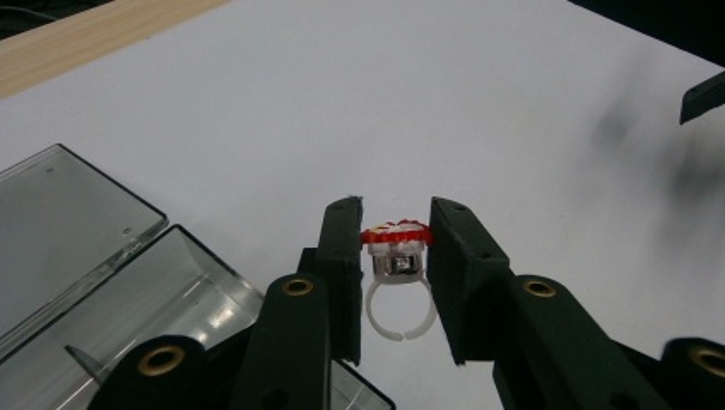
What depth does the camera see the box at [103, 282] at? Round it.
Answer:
about 16 cm
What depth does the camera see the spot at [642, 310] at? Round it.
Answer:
about 23 cm
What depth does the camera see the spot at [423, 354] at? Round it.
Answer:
about 20 cm
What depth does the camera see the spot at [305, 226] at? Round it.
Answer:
about 23 cm
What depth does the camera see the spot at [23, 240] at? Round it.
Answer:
about 20 cm
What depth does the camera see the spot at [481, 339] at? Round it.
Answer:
about 8 cm
